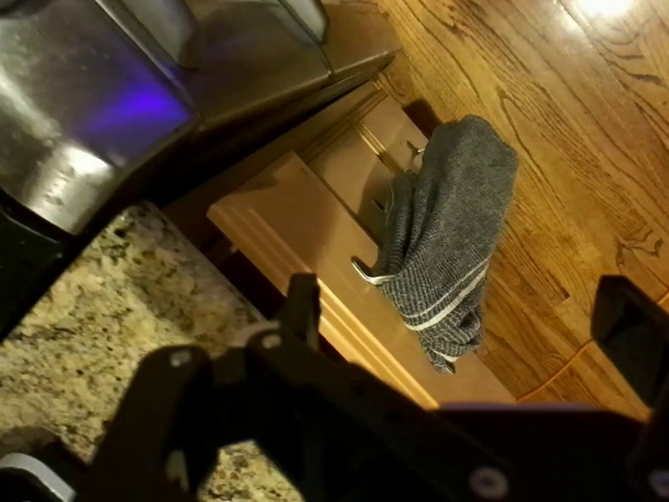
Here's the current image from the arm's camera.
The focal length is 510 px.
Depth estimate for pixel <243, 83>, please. The depth is 0.401 m.
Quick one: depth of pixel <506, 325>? Estimated at 1.276 m.
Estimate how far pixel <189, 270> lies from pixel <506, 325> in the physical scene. approx 1.113 m
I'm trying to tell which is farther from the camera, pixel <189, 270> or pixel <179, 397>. pixel <189, 270>
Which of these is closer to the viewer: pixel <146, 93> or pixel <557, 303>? It looks like pixel <146, 93> is nearer.
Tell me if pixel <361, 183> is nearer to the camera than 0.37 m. no
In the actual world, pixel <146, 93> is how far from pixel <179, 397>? It's about 0.248 m.
